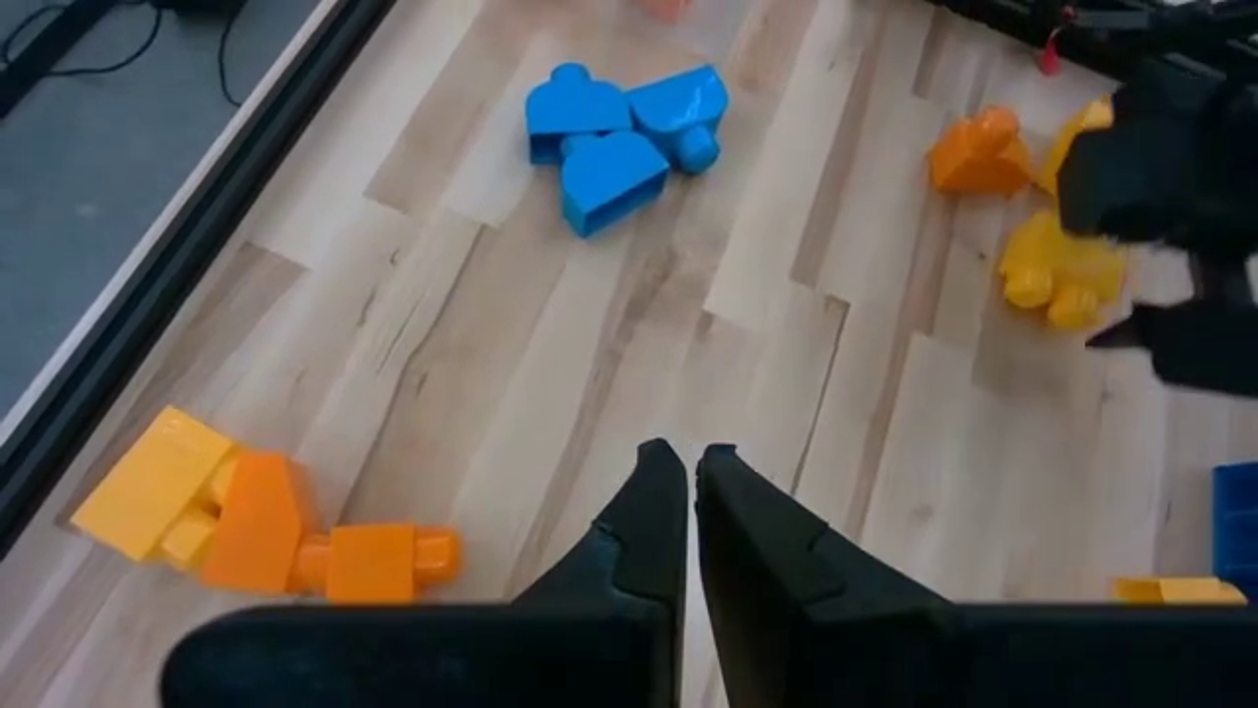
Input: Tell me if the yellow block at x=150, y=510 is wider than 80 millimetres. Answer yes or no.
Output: No
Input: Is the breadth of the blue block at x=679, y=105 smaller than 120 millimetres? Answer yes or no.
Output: Yes
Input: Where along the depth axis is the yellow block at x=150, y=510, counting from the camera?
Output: 292 millimetres
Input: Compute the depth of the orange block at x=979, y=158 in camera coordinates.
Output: 416 millimetres
